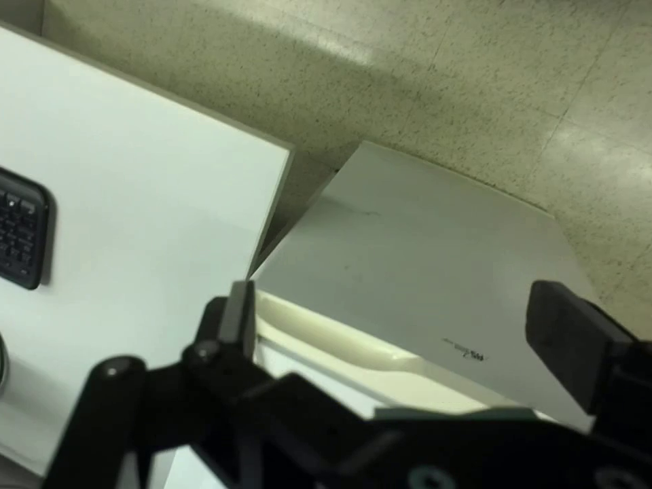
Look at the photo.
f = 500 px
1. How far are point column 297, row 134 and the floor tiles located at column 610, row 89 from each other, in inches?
25.8
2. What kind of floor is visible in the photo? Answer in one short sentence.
It is a speckled beige tiled floor.
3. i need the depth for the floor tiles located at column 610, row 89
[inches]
40.0
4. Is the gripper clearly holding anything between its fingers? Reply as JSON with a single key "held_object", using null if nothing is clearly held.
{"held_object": null}
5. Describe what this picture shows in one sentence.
A tilted view from above shows a black gripper in front of a grey and cream box-like appliance with an open-looking front, beside a white tabletop with part of a black keyboard on it.
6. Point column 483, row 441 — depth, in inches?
3.7
